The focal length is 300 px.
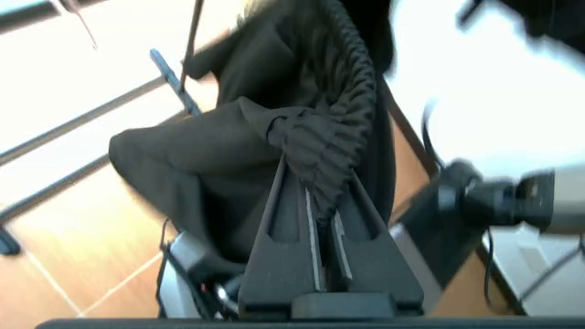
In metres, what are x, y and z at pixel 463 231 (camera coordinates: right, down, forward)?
(0.310, 0.119, 0.526)

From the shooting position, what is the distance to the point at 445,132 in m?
1.512

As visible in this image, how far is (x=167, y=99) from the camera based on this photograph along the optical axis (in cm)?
121.6

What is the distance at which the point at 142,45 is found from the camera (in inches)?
47.79

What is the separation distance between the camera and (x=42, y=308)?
3.134 feet

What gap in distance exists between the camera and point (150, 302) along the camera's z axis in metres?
1.075

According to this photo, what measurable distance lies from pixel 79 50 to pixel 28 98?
248mm

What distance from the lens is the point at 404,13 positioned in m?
1.351

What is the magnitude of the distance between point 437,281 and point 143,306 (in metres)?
1.014

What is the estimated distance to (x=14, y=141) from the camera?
3.252 ft

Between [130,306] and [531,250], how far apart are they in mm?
1789

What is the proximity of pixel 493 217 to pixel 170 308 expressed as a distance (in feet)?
2.761

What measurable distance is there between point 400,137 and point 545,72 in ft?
2.274

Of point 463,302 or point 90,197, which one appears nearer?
point 90,197

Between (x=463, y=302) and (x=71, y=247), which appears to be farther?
(x=463, y=302)

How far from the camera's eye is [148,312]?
3.484 feet

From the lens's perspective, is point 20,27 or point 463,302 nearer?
point 20,27

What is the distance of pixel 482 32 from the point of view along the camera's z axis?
115.5 cm

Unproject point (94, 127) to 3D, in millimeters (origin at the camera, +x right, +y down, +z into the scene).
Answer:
(-721, -139, 1093)

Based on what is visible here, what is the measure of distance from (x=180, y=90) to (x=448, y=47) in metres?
1.150

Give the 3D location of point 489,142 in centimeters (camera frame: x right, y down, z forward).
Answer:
(92.0, -10.6, 136.0)
